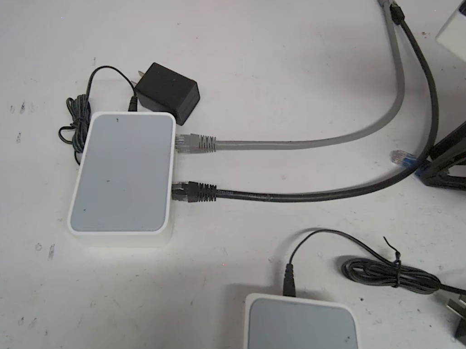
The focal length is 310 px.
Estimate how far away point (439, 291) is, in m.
0.22
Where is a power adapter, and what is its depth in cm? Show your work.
Location: (166, 92)
Endpoints: (140, 79), (194, 106)
Size in the image = √((194 - 140)² + (106 - 79)²) = 60 px
True size ≈ 5.4 cm
Distance from the camera = focal length · true size / size in the image = 310 · 5.4 / 60 = 27.9 cm
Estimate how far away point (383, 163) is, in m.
0.28
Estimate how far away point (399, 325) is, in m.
0.21
